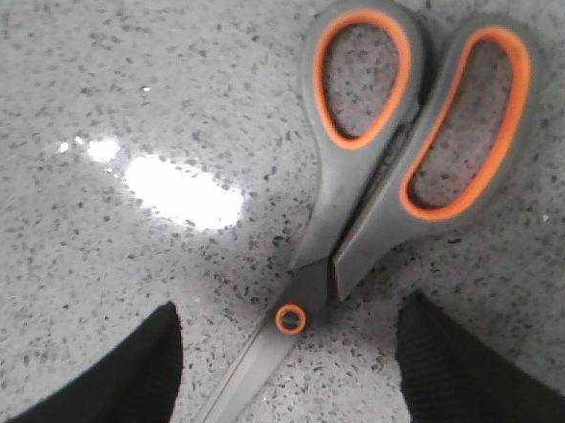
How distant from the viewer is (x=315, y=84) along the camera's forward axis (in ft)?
0.50

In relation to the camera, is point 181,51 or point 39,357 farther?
point 39,357

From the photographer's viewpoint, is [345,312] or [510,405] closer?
[510,405]

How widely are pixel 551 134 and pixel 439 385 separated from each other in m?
0.11

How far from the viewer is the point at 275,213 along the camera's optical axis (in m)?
0.17

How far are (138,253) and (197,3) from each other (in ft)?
0.29

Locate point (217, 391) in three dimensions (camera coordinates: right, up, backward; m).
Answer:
(-0.025, -0.068, -0.179)

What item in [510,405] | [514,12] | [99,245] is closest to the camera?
[510,405]

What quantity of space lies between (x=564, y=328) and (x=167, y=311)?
0.14 meters

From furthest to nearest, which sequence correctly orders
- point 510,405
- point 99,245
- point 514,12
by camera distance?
1. point 99,245
2. point 514,12
3. point 510,405

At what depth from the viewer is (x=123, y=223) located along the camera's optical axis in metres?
0.17

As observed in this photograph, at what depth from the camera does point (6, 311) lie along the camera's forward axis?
182mm

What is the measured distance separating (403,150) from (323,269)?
0.05 metres

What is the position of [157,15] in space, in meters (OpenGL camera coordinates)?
(-0.042, 0.067, -0.162)

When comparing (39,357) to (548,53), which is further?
(39,357)

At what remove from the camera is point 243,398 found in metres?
0.18

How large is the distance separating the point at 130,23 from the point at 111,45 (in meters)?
0.01

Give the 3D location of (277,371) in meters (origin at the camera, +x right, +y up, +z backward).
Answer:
(-0.002, -0.060, -0.177)

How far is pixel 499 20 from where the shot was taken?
142 mm

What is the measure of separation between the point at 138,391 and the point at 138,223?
97 millimetres

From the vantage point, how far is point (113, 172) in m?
0.17

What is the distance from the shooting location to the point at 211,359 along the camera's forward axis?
178 mm

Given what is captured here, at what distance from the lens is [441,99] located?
0.489 feet
